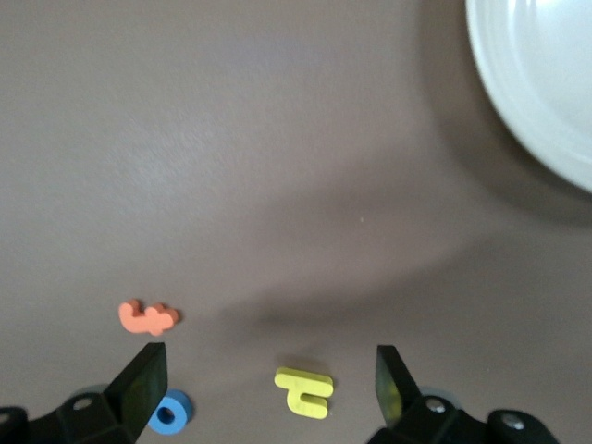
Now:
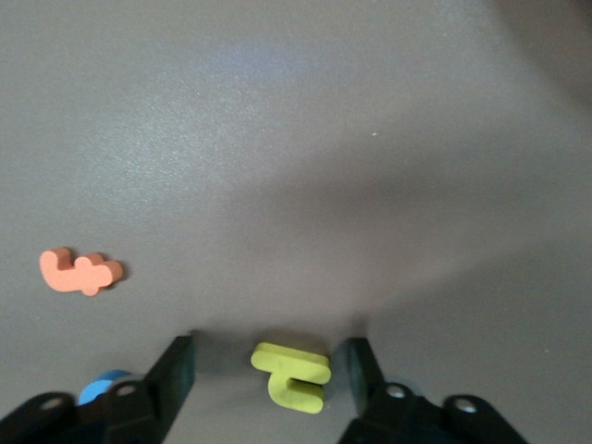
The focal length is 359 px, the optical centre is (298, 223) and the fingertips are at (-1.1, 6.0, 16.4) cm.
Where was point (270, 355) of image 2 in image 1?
[288, 376]
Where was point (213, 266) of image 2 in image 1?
[243, 304]
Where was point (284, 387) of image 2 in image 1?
[298, 399]
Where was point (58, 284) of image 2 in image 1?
[132, 327]
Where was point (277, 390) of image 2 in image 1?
[294, 402]
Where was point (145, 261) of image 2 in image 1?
[195, 308]
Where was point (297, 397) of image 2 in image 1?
[308, 407]
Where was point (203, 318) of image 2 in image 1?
[238, 348]
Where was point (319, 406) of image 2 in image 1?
[324, 413]
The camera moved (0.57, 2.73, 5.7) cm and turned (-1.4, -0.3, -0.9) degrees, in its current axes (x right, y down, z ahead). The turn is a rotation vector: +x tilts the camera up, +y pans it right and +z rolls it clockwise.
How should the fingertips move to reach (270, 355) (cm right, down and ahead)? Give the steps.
In image 1: (288, 376)
Lens distortion: small, but there's too little parallax to triangulate reliably
Estimated depth ≈ 14.7 cm
Right of the camera = (x − centre x) × depth / focal length = (270 − 298) × 14.7 / 359 = -1.1 cm
Down from the camera = (y − centre y) × depth / focal length = (355 − 223) × 14.7 / 359 = 5.4 cm
Offset = (right, down, depth) − fingertips = (-1.1, 5.4, 14.7) − (-1.1, 6.0, 16.4) = (0.0, -0.6, -1.7) cm
If I closed now, would that point be between the fingertips? yes
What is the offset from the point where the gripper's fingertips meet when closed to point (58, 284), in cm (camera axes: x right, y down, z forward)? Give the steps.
In image 1: (132, 327)
Lens distortion: small
Without the rotation = (132, 327) rotated by (1.4, 0.3, 0.9) degrees = (134, 315)
Disparity in x = 134 − 58 = 76 px
Pixels from centre = 134 − 298 = -164 px
Depth = (focal length × move right − pixels from centre × move ahead) / disparity = (359 × 0.57 − (-164) × 5.7) / 76 = (204.63 − (-934.8)) / 76 = 1139.43 / 76 = 15.0 cm
Right of the camera = (x − centre x) × depth / focal length = (58 − 298) × 15.0 / 359 = -10.0 cm
Down from the camera = (y − centre y) × depth / focal length = (284 − 223) × 15.0 / 359 = 2.5 cm
Offset = (right, down, depth) − fingertips = (-10.0, 2.5, 15.0) − (-1.1, 6.0, 16.4) = (-8.9, -3.5, -1.4) cm
If I closed now, would that point be between the fingertips? no
